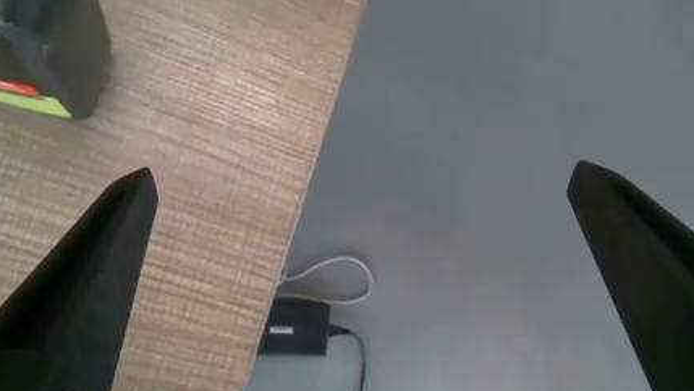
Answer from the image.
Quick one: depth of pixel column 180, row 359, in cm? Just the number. 21.2
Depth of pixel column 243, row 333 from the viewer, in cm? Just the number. 22.2
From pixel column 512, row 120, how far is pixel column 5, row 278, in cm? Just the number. 105.8
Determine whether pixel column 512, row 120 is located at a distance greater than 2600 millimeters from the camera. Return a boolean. false
